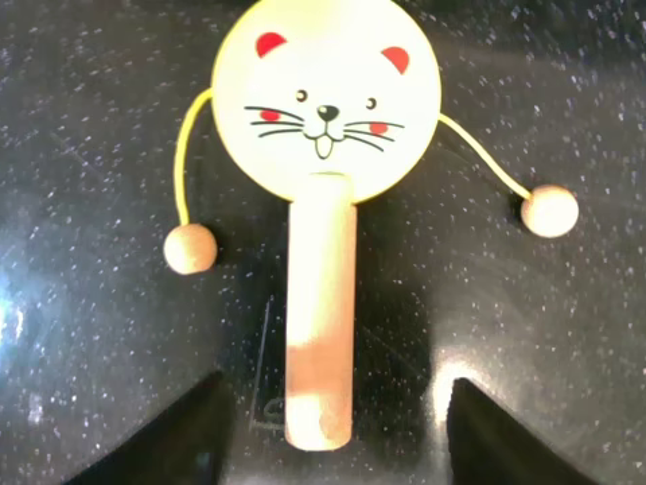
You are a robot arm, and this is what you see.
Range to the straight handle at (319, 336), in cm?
That's 8.5 centimetres.
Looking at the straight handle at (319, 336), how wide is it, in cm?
That'd be about 1.3 centimetres.
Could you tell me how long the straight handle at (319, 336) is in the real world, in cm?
It measures roughly 5.5 centimetres.
